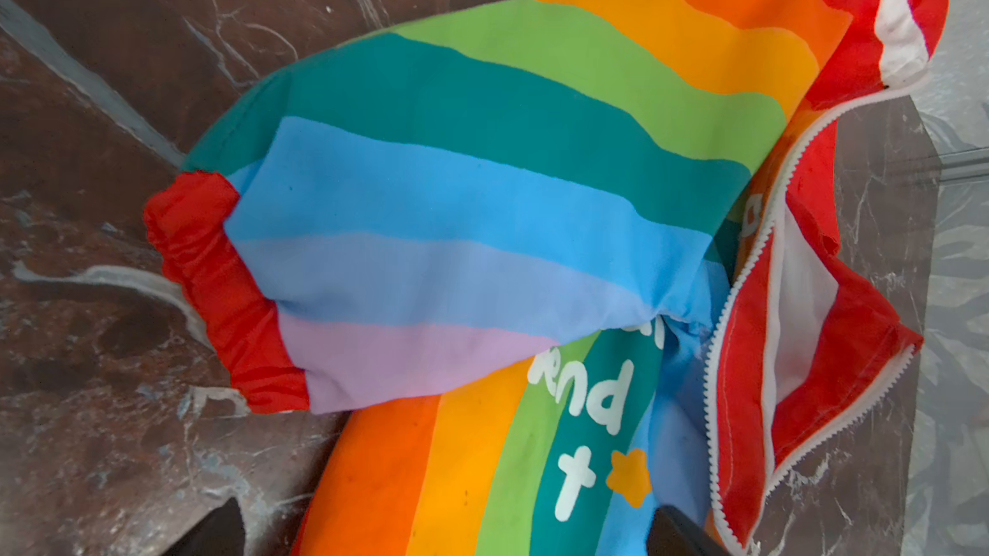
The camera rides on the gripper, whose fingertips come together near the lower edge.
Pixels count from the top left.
in my own camera frame should I move up or down so I'm pointing straight at the striped sleeve @ (464, 203)
Up.
whats the distance to the small orange star @ (629, 482) from the gripper fingers
No need to be exact.
~5 inches.
Suppose you drive the end effector forward by 8 inches. Would you still come up short of the striped sleeve @ (464, 203)? (yes/no)
No.
